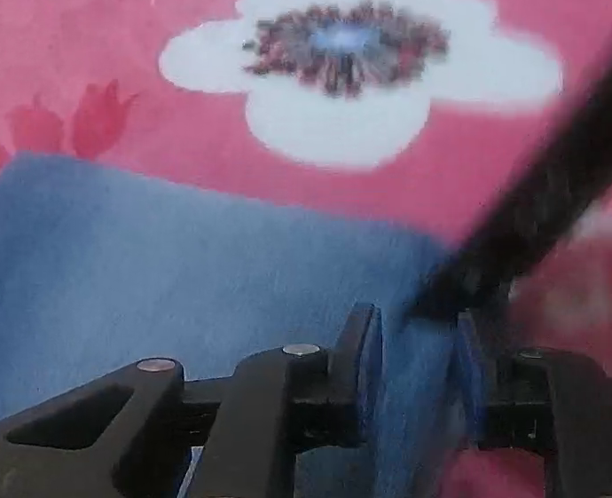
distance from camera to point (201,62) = 411mm
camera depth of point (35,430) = 83mm
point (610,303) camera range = 239mm
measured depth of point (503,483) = 195mm
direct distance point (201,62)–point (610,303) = 289mm
